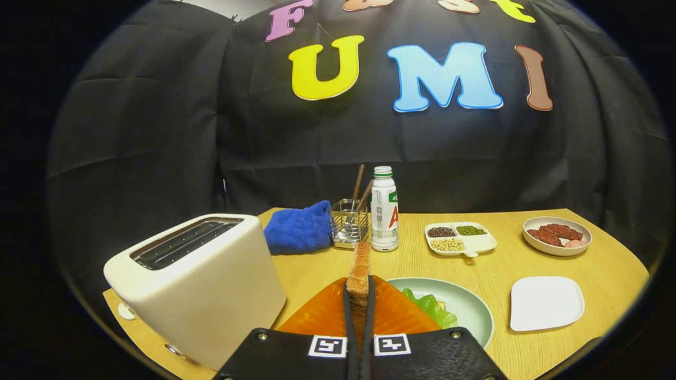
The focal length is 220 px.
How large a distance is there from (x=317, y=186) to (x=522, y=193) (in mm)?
748

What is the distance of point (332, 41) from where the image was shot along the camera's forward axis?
646 millimetres

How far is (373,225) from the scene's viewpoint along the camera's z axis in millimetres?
442

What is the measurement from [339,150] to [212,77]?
2.708 ft

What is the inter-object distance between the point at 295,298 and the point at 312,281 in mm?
56

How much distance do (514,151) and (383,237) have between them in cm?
54.8

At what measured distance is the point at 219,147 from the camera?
92.0 cm

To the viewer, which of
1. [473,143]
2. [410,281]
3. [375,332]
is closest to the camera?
[375,332]

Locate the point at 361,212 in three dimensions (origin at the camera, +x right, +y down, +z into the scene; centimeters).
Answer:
(5.2, 5.9, 48.0)

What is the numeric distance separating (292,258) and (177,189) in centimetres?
68.0

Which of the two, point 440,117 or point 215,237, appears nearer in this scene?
point 215,237

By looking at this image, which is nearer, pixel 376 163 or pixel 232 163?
pixel 376 163

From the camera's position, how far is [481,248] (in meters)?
0.369

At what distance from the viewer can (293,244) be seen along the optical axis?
448 millimetres

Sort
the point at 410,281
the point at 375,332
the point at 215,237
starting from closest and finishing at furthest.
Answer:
1. the point at 375,332
2. the point at 215,237
3. the point at 410,281

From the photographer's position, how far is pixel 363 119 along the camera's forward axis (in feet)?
2.198

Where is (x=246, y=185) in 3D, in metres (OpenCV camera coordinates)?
(-0.413, -0.027, 0.908)

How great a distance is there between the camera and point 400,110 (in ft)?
2.020

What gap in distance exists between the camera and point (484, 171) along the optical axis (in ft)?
1.865

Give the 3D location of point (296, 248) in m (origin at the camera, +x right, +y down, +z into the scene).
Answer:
(-0.094, 0.147, 0.451)

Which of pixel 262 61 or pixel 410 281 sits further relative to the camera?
pixel 262 61

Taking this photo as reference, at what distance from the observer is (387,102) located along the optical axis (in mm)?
628

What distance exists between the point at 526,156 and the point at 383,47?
0.658m
